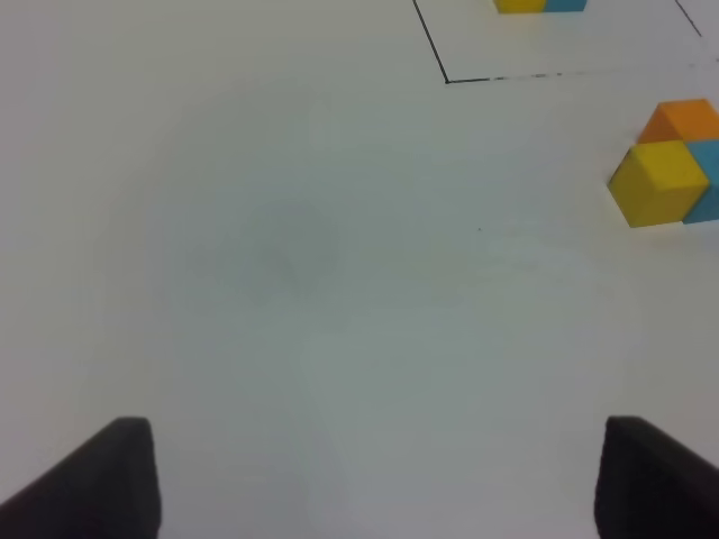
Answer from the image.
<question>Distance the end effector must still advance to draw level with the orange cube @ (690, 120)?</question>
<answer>355 mm.</answer>
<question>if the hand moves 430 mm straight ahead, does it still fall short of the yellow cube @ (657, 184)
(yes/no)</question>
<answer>No.</answer>
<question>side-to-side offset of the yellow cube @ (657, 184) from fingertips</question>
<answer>Right 183 mm.</answer>
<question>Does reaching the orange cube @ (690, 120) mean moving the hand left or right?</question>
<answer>Right.</answer>
